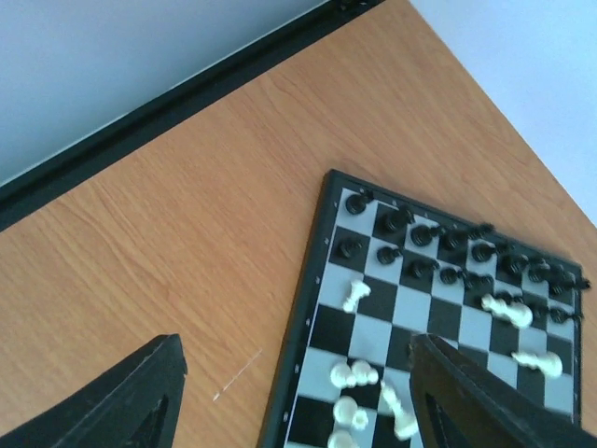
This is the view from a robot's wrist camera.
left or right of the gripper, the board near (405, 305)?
right
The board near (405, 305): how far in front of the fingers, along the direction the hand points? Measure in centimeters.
16.7cm
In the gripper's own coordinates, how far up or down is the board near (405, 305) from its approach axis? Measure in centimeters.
11.0cm down
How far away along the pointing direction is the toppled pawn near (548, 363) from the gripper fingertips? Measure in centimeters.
16.1cm
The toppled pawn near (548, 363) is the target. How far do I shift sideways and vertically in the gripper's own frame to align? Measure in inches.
8.5in to the right, 6.5in down
